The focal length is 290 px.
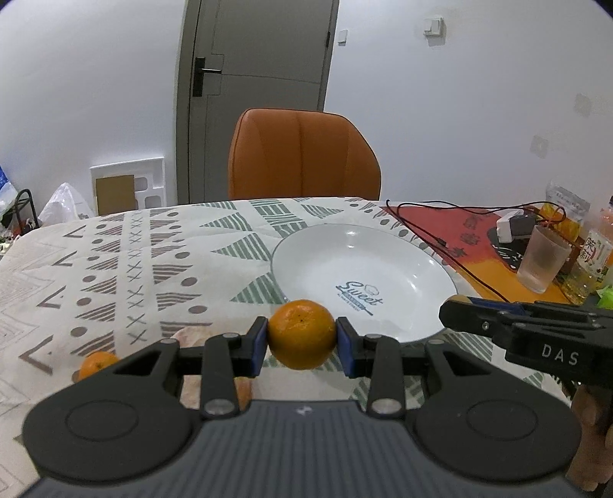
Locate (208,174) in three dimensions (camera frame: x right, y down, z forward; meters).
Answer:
(-0.558, -0.477, 1.557)

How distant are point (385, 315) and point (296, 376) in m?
0.121

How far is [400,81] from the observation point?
101.4cm

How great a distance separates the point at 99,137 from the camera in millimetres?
1164

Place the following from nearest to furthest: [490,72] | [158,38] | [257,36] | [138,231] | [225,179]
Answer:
[138,231] → [490,72] → [158,38] → [257,36] → [225,179]

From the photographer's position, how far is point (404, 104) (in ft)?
3.391

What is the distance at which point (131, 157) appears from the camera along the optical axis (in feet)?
4.307

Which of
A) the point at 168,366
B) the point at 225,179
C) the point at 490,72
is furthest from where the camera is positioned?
the point at 225,179

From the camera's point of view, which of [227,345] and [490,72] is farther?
[490,72]

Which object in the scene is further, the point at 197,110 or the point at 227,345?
the point at 197,110

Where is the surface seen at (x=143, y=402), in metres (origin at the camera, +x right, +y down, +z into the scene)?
(-0.038, 0.035, 0.054)

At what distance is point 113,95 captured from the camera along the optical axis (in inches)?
42.55

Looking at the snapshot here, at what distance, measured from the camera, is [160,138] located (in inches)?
52.64

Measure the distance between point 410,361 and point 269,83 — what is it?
168.6 centimetres

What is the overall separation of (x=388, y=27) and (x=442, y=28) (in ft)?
1.129

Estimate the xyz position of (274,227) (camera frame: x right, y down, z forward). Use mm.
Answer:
(-43, -41, 414)

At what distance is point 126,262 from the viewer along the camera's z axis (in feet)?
0.987

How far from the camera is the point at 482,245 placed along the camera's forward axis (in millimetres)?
500

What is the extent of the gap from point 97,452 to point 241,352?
6.8cm

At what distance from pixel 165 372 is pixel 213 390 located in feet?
0.059

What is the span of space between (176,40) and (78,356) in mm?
1584

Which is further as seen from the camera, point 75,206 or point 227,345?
point 75,206

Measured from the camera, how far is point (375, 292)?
31.6 cm
